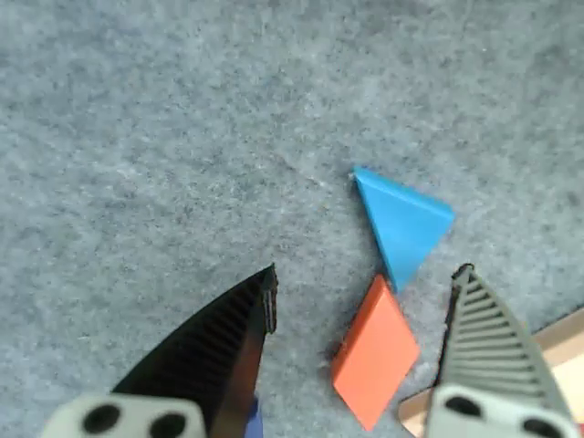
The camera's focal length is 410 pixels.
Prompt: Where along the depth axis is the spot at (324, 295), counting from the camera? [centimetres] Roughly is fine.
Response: 15 cm

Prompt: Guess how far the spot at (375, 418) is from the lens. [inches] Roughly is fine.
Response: 7 in

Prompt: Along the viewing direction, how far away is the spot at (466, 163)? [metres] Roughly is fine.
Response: 0.13 m

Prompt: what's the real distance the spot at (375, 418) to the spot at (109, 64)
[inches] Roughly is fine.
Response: 6 in

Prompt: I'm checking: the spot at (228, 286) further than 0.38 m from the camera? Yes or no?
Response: no

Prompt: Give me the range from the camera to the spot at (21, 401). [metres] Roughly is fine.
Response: 0.18 m

